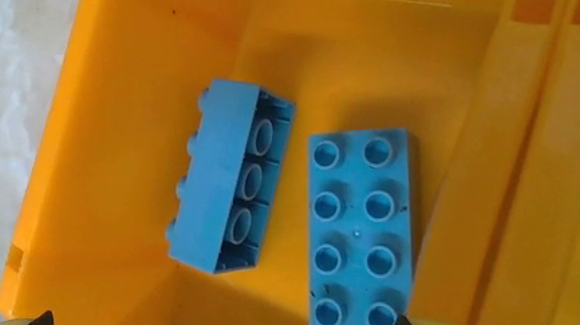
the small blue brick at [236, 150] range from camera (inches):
6.8
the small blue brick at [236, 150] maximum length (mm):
63
